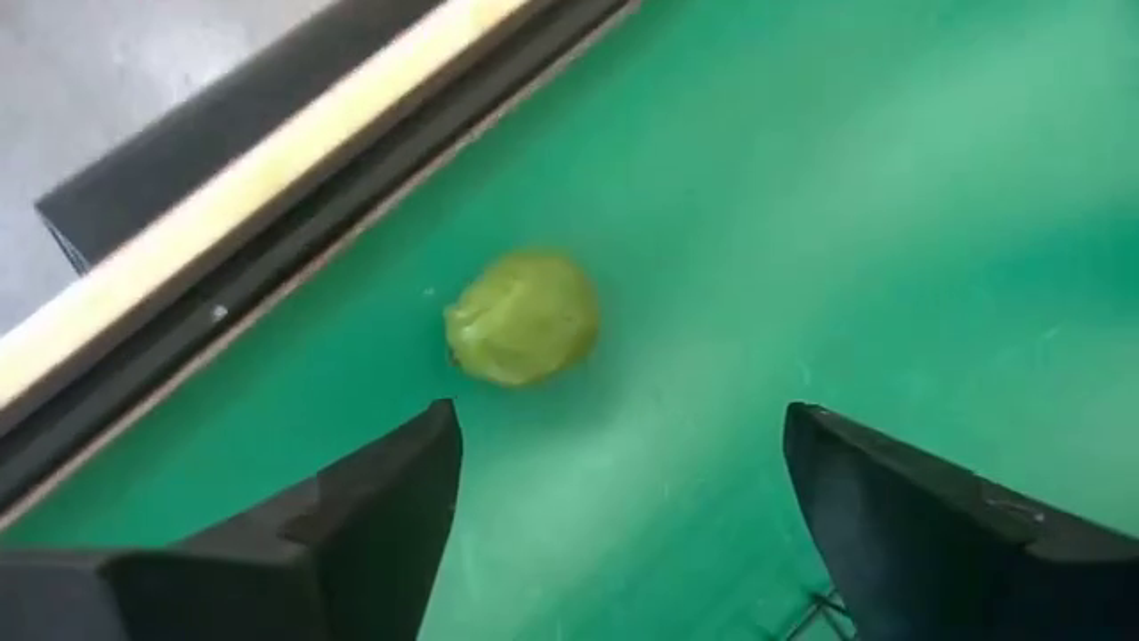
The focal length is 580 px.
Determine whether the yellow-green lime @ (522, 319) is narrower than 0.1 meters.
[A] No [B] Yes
B

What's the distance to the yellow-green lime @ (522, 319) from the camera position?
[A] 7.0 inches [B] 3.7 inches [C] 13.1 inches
A

